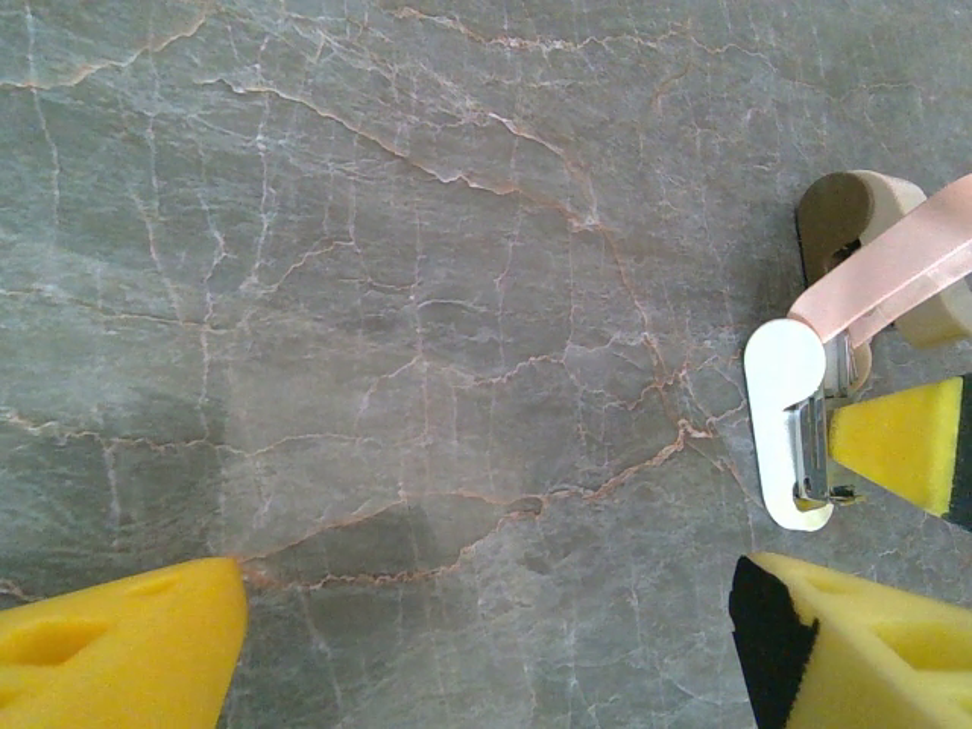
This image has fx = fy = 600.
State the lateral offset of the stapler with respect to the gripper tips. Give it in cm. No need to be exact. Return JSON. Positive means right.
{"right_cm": 11}
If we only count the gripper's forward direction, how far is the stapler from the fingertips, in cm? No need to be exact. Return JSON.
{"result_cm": 9}
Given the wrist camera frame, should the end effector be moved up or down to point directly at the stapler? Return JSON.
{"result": "up"}
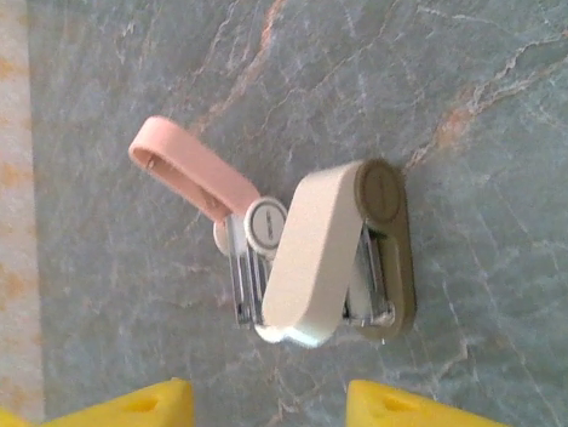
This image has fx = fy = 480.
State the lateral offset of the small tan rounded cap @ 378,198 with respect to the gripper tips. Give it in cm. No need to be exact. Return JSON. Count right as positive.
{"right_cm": 4}
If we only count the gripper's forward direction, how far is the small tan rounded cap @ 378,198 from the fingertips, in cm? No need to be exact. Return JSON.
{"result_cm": 8}
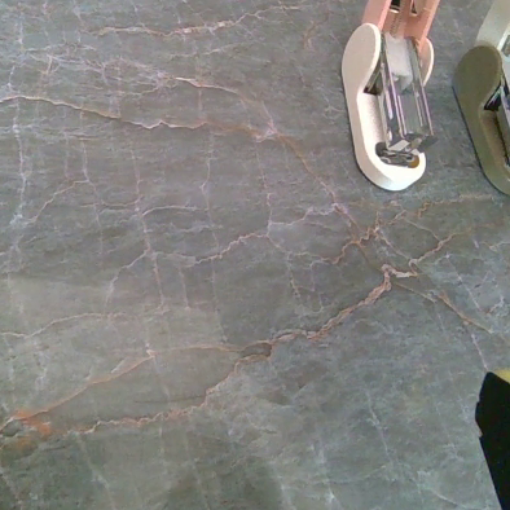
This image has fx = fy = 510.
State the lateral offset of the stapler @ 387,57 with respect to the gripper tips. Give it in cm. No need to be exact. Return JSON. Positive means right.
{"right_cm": 6}
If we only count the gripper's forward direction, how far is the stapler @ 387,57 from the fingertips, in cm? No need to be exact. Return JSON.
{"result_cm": 14}
